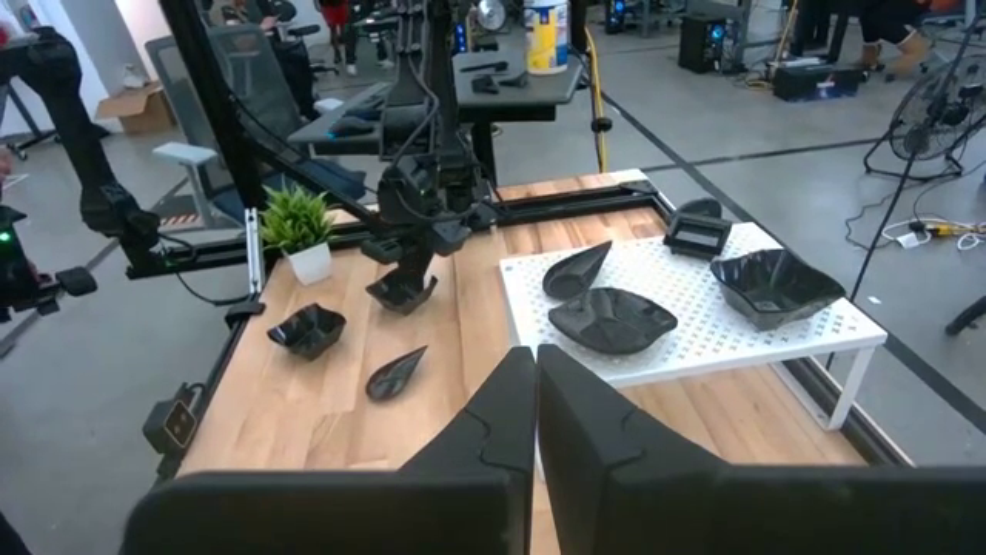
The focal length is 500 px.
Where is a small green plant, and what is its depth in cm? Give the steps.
Position in the image: (296, 222)
Opposite edges: (262, 217), (331, 224)
Span in pixels = √((331 - 262)² + (224 - 217)²) = 69 px
Physical span ≈ 10.5 cm
Distance from the camera = focal length · physical span / span in pixels = 500 · 10.5 / 69 = 76.1 cm
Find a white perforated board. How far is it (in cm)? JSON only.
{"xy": [714, 344], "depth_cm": 44.6}
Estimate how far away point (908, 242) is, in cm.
216.6
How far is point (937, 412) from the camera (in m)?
1.458
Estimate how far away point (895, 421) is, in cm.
144.2
